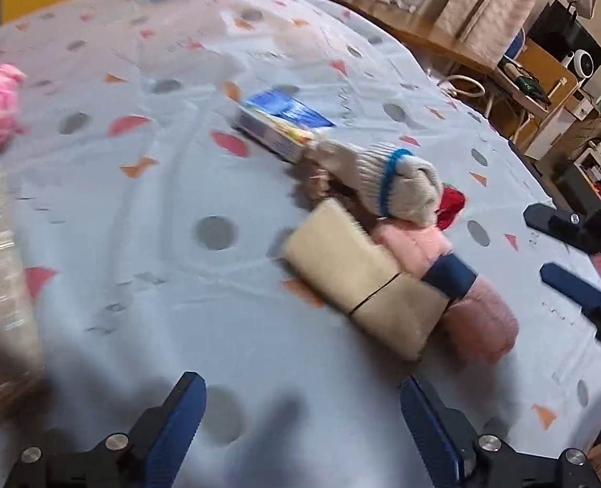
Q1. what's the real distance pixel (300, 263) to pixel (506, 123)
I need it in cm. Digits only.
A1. 201.6

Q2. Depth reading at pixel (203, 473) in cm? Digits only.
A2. 12.2

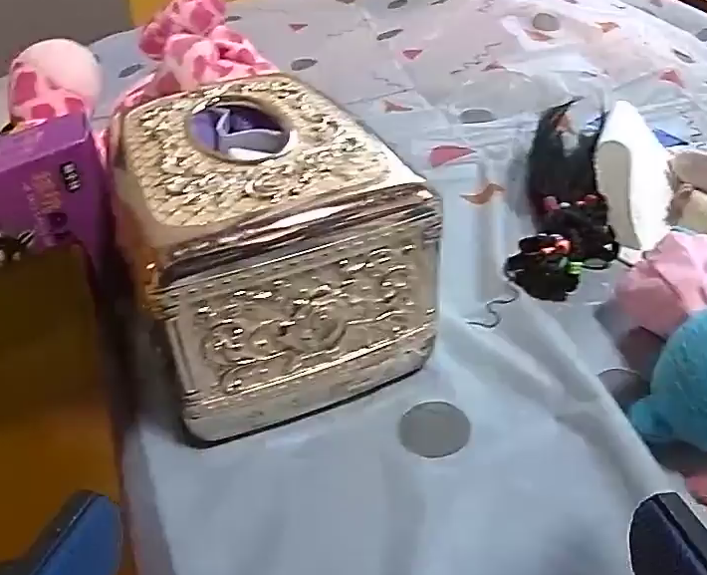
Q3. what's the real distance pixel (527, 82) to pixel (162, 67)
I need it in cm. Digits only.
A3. 33.0

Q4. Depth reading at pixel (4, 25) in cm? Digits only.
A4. 88.9

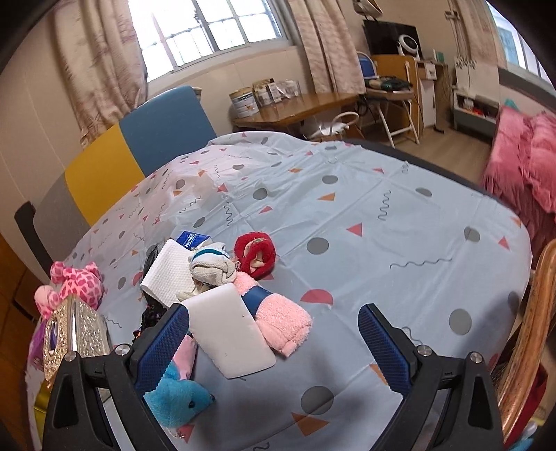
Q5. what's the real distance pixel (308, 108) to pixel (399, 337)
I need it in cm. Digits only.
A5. 97.5

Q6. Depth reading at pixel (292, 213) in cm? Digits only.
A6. 35.7

